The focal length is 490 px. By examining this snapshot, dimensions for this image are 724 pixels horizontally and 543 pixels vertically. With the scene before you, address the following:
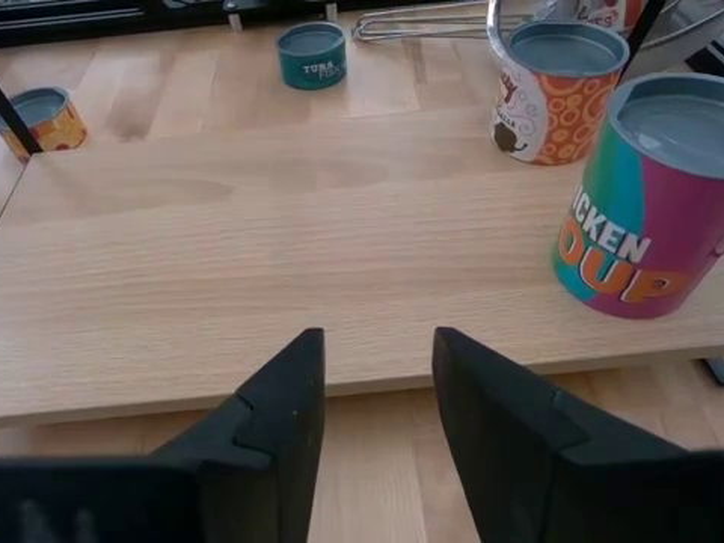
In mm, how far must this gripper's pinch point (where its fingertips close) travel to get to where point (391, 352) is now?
117

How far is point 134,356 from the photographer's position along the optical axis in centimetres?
22.6

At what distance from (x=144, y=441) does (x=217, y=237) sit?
4.50 inches

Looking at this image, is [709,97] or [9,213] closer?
[709,97]

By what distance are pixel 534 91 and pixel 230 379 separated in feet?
0.717

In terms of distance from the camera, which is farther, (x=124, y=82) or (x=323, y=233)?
(x=124, y=82)

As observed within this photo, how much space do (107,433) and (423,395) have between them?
0.166 metres

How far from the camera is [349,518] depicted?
0.220 m

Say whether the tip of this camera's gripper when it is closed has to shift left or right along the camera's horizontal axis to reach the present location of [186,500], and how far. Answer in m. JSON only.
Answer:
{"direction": "left", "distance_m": 0.018}

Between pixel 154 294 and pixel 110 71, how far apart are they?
1.198 ft

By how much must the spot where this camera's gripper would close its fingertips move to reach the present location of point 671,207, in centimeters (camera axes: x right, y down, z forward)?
(10.7, -4.2, 7.3)

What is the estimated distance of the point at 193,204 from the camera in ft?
0.959

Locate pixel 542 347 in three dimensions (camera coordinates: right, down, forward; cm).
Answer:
(8.1, 3.4, 22.4)

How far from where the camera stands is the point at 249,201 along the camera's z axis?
0.292m

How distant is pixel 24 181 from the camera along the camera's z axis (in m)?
0.314

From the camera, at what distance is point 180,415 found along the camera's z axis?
0.254m

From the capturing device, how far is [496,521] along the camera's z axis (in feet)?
0.253

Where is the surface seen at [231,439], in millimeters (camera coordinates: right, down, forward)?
(-16, 20, 59)

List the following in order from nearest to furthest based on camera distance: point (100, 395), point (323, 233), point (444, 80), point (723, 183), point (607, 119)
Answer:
point (723, 183), point (607, 119), point (100, 395), point (323, 233), point (444, 80)

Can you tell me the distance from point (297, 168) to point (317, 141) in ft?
0.099

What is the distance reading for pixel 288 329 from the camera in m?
0.234

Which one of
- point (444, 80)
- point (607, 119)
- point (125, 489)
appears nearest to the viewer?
point (125, 489)

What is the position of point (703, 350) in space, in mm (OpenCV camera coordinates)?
(153, 36, 225)

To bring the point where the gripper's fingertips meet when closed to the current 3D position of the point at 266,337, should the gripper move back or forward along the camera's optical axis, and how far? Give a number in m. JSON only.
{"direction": "forward", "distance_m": 0.121}

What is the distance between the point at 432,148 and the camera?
0.317 m

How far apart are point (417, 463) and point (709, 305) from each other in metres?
0.157

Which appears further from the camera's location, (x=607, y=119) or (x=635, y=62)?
(x=635, y=62)
